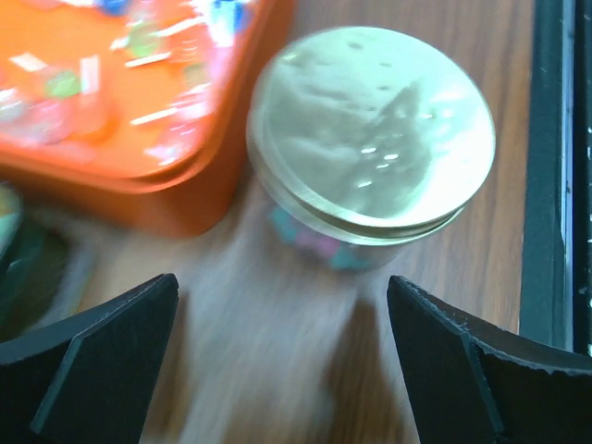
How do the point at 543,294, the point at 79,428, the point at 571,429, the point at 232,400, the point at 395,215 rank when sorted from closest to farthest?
the point at 571,429 < the point at 79,428 < the point at 395,215 < the point at 232,400 < the point at 543,294

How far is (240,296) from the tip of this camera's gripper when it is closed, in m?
0.025

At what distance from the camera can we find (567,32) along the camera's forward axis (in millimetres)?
257

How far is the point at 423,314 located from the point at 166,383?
0.349 feet

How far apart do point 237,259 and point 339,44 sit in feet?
0.327

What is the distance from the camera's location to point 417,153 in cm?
11.7

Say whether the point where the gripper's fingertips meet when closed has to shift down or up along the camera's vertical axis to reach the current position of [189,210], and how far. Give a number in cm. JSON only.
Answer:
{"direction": "up", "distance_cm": 3.0}

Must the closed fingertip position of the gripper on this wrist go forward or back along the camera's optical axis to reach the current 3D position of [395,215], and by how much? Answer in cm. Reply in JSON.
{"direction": "back", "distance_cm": 4.0}

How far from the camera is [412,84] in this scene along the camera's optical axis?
0.412 ft

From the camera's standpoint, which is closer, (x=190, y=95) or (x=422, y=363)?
(x=422, y=363)

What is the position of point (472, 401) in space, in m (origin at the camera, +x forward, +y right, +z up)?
(0.079, 0.038, -0.039)

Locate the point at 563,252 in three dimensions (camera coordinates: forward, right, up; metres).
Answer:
(0.190, 0.140, -0.015)

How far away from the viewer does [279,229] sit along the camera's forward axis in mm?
175

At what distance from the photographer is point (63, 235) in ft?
0.529

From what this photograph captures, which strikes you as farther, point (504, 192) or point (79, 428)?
point (504, 192)

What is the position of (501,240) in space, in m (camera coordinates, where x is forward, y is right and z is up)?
(0.184, 0.103, -0.008)

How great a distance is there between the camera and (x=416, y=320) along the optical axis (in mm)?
114

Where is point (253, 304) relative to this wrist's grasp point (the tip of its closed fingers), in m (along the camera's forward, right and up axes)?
(0.013, -0.013, -0.011)

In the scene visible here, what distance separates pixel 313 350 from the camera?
157mm

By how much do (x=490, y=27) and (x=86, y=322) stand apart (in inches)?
11.12

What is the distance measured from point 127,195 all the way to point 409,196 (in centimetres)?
9.5

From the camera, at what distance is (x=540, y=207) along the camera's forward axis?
20.1 cm

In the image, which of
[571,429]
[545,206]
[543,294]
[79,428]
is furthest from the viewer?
[545,206]

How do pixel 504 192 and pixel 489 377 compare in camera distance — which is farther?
pixel 504 192

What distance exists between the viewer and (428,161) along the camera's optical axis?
0.381 ft

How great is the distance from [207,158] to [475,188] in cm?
9.0

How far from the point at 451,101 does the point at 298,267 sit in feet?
0.308
